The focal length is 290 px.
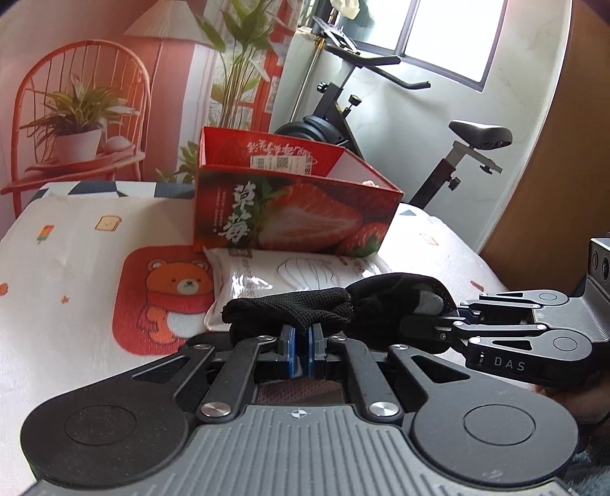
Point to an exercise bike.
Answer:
(329, 103)

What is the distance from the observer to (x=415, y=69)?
1.050 meters

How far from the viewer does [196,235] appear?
36.4 cm

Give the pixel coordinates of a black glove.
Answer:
[335, 309]

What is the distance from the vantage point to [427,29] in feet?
3.399

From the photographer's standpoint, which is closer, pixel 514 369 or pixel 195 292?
pixel 514 369

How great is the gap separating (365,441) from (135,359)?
26.0 cm

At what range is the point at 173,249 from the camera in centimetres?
37.7

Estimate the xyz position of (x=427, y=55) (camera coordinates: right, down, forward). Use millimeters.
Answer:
(674, -1067, 1107)

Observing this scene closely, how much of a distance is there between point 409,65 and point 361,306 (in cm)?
137.7

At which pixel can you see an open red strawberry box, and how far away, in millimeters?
(294, 214), 387 millimeters

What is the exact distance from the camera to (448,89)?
988 millimetres

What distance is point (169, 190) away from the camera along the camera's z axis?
0.518 meters

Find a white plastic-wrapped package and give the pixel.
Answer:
(267, 278)

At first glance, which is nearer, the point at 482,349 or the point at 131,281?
the point at 482,349

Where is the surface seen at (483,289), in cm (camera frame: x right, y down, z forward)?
(38.5, 6.7, 50.4)

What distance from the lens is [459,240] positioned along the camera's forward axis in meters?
0.668

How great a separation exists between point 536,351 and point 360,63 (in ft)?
3.216

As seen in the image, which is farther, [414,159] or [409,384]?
[414,159]

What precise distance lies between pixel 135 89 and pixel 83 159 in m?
0.239

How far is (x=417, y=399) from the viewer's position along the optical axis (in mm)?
66
